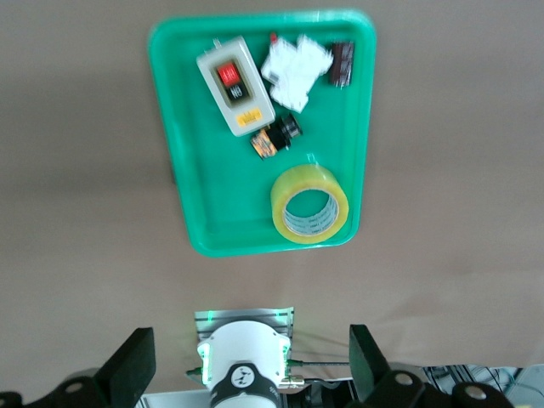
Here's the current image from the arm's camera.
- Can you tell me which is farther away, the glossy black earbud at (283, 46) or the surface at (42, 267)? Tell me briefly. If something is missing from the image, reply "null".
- null
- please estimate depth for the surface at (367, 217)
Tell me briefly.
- The surface at (367, 217) sits 547 millimetres from the camera.
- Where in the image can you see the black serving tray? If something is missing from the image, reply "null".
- null
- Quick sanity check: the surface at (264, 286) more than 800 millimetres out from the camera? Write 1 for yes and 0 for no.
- 0
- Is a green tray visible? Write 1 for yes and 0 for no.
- 1
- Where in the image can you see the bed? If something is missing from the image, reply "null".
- null
